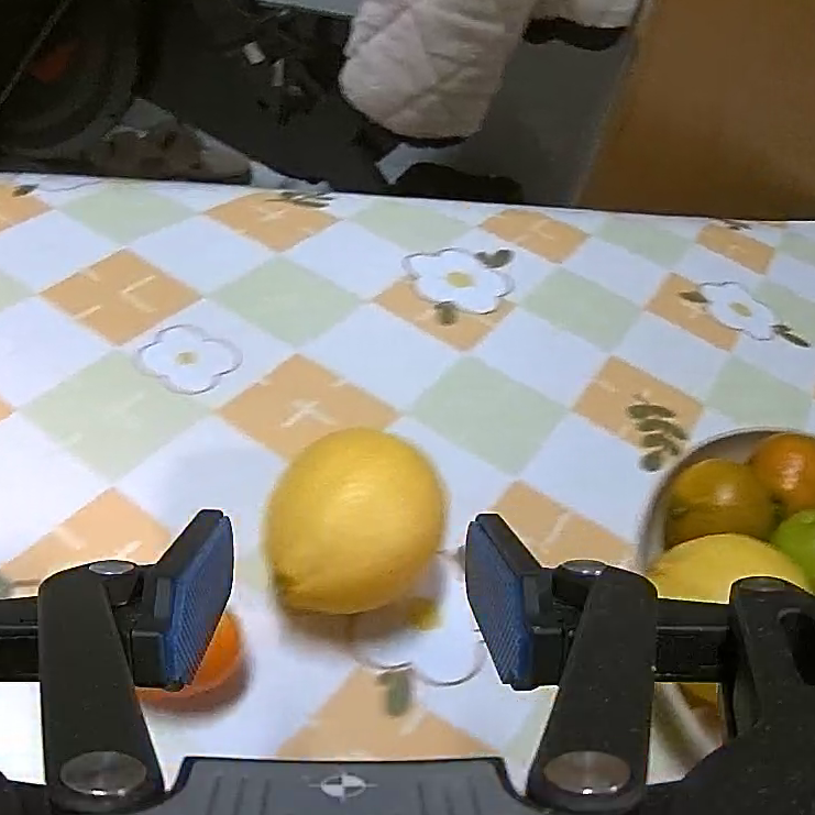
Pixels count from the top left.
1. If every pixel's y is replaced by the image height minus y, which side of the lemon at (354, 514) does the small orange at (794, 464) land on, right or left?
right
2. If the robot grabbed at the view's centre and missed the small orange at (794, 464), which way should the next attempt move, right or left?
right
